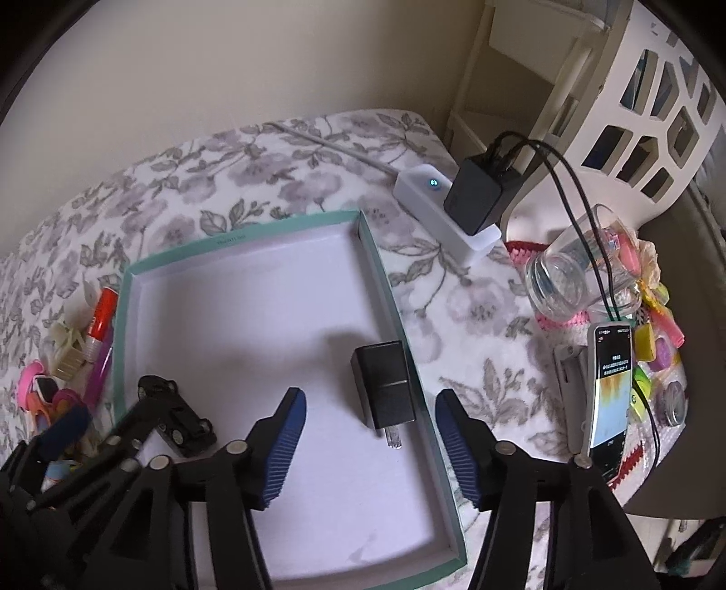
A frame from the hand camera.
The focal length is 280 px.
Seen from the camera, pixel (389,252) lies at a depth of 0.248 m.
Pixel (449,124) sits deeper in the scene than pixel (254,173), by 0.130 m.
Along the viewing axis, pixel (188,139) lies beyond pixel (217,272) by 0.081 m.
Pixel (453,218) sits 0.233 m from the camera.
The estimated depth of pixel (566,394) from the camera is 0.214 m.
